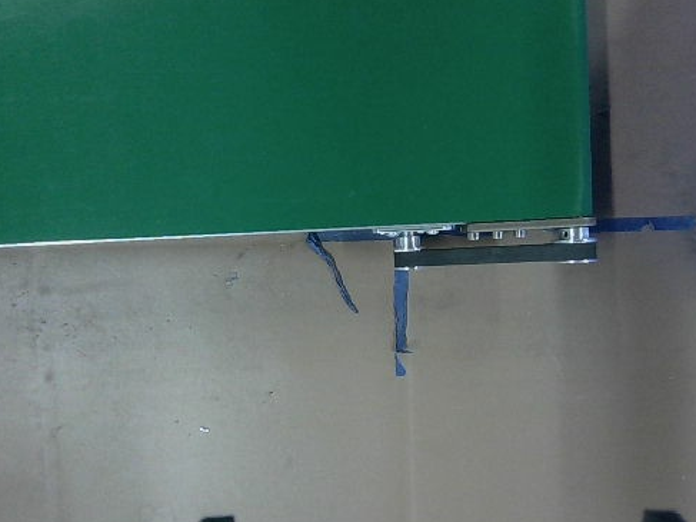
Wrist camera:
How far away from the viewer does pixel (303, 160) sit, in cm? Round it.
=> Around 39 cm.
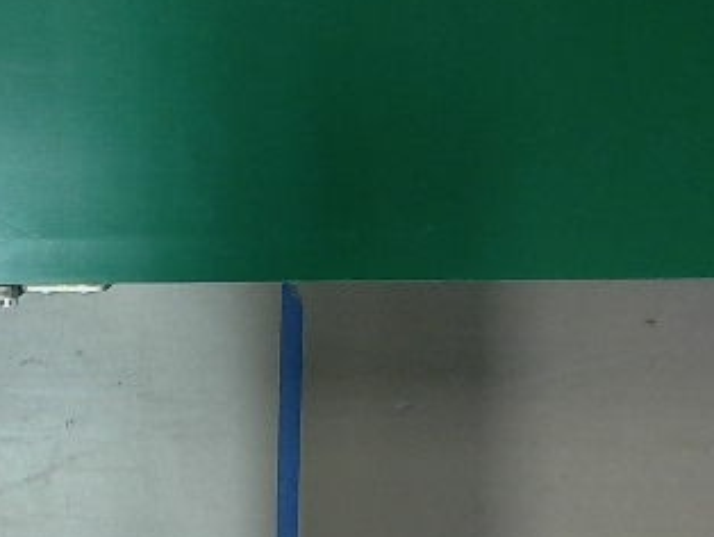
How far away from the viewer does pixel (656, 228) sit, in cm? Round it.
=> Around 42 cm.
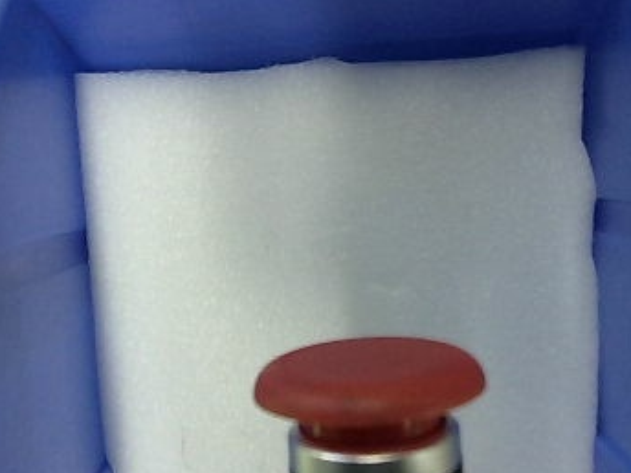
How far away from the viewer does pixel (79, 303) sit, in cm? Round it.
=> Around 28 cm.
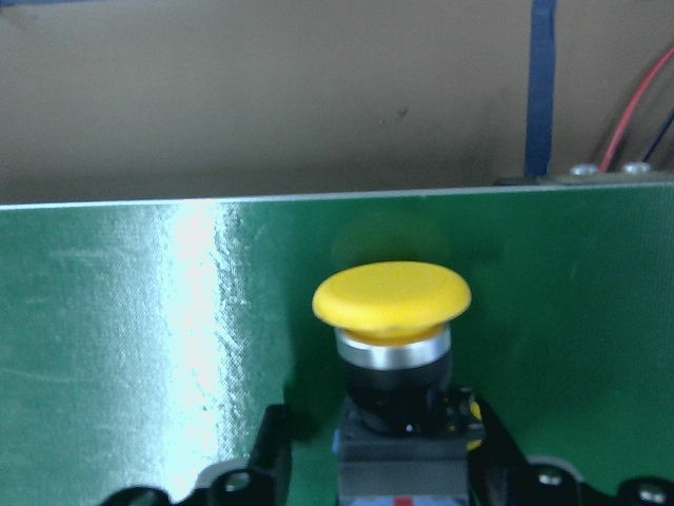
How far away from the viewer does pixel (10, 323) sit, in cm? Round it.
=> Around 16 cm.
